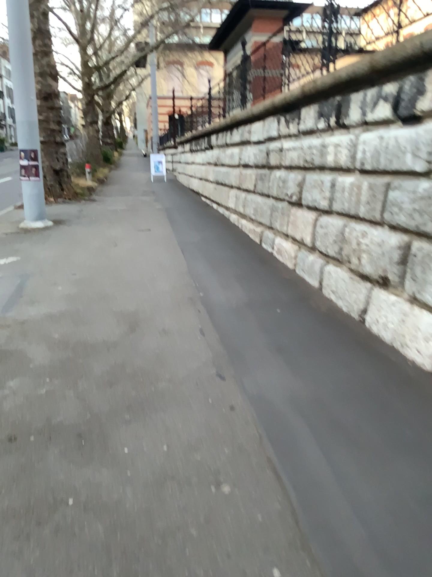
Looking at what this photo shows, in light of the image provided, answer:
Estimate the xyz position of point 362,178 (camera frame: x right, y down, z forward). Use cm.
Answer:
(143, -101, 462)

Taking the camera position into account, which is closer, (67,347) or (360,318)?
(67,347)

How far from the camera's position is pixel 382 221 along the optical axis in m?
4.21

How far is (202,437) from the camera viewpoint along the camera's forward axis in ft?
8.81

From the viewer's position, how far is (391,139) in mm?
4148

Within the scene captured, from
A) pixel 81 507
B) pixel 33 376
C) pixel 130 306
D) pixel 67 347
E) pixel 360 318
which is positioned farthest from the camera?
pixel 130 306

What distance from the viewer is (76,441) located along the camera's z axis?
2.68 meters

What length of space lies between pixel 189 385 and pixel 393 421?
4.37 feet

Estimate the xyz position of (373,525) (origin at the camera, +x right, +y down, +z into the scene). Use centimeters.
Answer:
(67, 103, 202)

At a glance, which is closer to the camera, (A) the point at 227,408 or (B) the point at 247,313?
(A) the point at 227,408

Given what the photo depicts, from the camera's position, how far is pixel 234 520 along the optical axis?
2074mm

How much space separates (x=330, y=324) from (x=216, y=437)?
2.07 m

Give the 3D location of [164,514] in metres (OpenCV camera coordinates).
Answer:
(-0.23, 1.03, 2.12)

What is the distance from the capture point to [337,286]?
494 centimetres

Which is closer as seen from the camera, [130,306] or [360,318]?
[360,318]

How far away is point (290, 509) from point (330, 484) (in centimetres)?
26

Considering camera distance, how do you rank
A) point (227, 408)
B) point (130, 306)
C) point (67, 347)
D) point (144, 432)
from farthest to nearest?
point (130, 306) > point (67, 347) > point (227, 408) > point (144, 432)

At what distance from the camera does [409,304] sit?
3.75 m

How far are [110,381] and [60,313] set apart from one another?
5.44ft

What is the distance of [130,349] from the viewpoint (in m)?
3.91

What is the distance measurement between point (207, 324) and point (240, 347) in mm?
591

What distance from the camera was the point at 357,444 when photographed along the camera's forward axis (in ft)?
8.46

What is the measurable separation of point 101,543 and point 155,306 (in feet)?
9.99
